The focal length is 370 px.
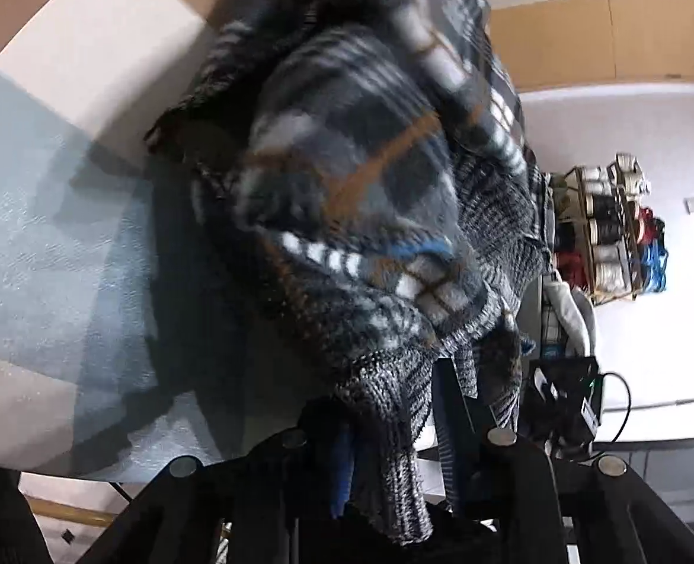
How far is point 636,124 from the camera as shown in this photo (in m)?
1.497

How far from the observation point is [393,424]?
0.090 m

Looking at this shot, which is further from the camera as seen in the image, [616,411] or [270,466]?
[616,411]

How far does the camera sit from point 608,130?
1585mm

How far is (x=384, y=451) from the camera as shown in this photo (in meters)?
0.089

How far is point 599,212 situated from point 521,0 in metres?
0.971

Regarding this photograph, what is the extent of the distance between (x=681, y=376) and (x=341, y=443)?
1.916 m

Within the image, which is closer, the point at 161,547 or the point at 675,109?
the point at 161,547

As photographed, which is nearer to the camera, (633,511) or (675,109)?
(633,511)

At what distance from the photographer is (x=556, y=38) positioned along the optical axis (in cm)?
145.9

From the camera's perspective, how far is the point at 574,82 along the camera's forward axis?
1690 millimetres

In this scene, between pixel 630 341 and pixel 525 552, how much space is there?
1840mm

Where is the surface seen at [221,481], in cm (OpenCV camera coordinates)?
(-2.9, 4.3, 6.9)

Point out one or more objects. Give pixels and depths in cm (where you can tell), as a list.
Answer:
- checked table cover [24, 242]
- large plaid fleece garment [361, 159]
- wooden door [664, 34]: 108.1 cm

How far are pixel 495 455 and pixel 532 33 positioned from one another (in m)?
2.216

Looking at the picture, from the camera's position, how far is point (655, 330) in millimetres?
1266

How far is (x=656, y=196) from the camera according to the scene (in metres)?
1.378

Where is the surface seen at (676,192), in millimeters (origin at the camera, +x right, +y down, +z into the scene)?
(1737, -490, 1317)
